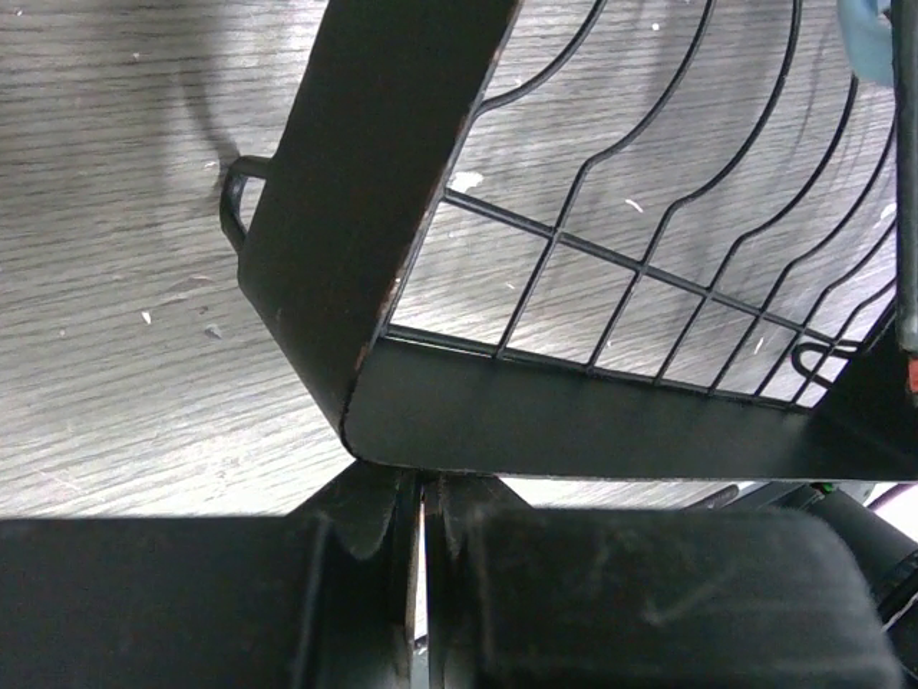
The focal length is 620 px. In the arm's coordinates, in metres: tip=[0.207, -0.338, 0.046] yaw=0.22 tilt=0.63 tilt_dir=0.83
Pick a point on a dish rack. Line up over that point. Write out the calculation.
Dish rack: at (462, 386)
Going straight down, the gripper lands at: (363, 363)
Error right in the image ≈ 0.012 m
Error up in the image ≈ 0.005 m (measured parallel to the ground, though from here the point appears below the landing spot)
Image right, in the arm's axes = (cos(yaw), sin(yaw)) = (cos(0.22), sin(0.22)) = (0.976, 0.218)
Image up, in the arm's axes = (-sin(yaw), cos(yaw)) = (-0.218, 0.976)
Move = error right * image right + error up * image up = 0.012 * (0.976, 0.218) + 0.005 * (-0.218, 0.976) = (0.011, 0.007) m
Target = tip + move = (0.207, -0.338) + (0.011, 0.007) = (0.218, -0.331) m
Length of the move = sqrt(0.011^2 + 0.007^2) = 0.013 m
Lined up before the move (within 0.02 m)? 0.013 < 0.02, so yes
